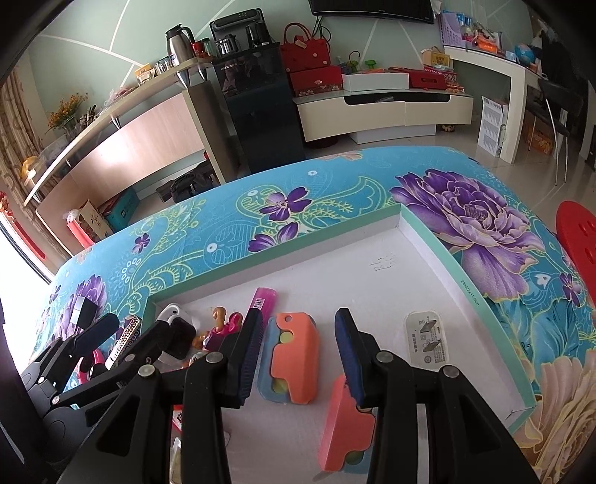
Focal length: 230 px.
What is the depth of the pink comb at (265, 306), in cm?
20.1
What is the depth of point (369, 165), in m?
0.302
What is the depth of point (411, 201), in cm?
24.5
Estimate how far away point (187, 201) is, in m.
0.353
